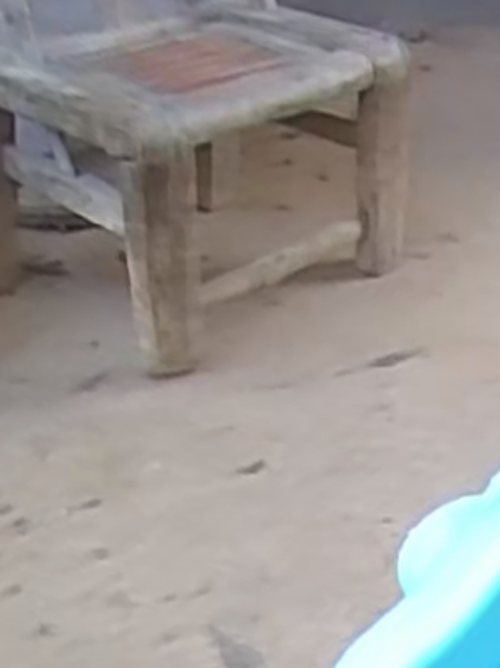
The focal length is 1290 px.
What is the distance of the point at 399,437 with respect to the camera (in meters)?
1.203

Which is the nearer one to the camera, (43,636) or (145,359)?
(43,636)

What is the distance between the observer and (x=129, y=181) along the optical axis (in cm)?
116.0

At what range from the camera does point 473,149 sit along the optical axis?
1.861 meters

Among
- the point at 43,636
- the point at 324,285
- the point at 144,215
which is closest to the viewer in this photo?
the point at 43,636

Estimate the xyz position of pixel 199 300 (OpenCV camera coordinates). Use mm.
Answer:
(-49, -32, 1273)

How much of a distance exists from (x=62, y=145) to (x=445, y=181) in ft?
2.093

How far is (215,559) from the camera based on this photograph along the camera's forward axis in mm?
1030

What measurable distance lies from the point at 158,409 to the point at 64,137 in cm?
27.9

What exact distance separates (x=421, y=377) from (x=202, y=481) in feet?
0.898

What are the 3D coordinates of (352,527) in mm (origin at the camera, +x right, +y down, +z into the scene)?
(86, 161, 1066)

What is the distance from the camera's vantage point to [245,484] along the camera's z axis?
1130 mm

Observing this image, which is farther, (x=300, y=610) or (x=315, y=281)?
(x=315, y=281)

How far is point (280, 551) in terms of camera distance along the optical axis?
1037 mm

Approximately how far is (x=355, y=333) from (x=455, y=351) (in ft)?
0.347

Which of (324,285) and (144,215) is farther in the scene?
(324,285)

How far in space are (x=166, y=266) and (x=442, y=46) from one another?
1.114 m

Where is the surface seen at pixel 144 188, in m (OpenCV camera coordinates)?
(-0.093, -0.129, 1.158)

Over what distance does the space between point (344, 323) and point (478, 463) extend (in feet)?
0.786

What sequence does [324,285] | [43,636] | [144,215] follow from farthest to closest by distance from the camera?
1. [324,285]
2. [144,215]
3. [43,636]

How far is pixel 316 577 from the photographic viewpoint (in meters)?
1.009

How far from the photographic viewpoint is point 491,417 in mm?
1240

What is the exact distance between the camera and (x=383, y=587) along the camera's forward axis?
3.242ft
